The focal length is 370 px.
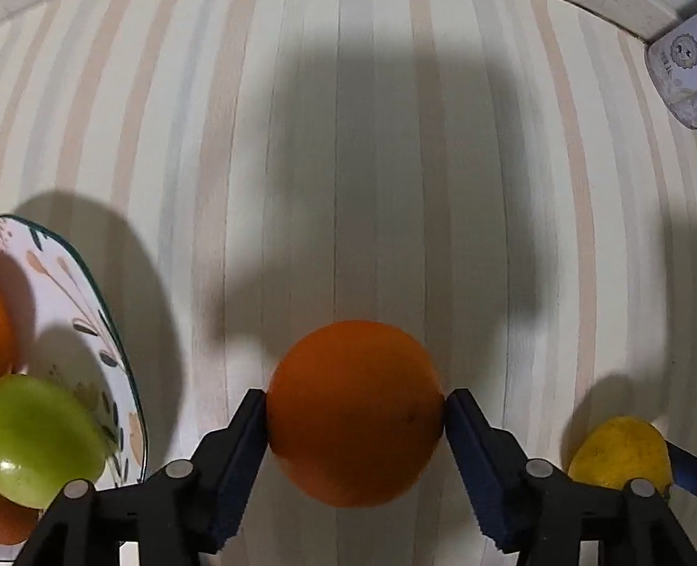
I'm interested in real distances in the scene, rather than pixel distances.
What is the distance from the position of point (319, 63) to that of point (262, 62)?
27 mm

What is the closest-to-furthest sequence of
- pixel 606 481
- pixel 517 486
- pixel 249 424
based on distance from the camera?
pixel 517 486
pixel 249 424
pixel 606 481

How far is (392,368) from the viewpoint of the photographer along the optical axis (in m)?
0.104

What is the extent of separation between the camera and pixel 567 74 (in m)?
0.168

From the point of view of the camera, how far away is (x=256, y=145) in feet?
0.486

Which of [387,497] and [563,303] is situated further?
[563,303]

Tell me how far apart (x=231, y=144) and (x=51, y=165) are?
0.328ft

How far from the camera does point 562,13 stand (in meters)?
0.171

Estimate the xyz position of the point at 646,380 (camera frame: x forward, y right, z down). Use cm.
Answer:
(16.6, 18.0, 5.7)

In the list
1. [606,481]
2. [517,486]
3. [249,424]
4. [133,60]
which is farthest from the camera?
[133,60]

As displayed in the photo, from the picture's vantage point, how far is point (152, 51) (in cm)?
14.4

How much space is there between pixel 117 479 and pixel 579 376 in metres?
0.223

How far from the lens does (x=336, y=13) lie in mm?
154

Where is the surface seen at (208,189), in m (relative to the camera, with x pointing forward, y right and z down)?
(0.145, -0.059, -0.039)

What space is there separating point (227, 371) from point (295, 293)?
4.2 cm

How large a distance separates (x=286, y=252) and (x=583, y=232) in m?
0.147

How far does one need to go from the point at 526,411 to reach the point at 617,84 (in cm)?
21.7

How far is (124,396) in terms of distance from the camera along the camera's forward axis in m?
0.116

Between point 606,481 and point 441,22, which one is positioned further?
point 441,22

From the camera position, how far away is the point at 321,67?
0.499ft

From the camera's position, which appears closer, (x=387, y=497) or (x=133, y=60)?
(x=387, y=497)

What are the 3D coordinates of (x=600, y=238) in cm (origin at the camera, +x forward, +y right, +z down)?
(16.4, 13.4, -2.5)

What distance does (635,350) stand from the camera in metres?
0.165
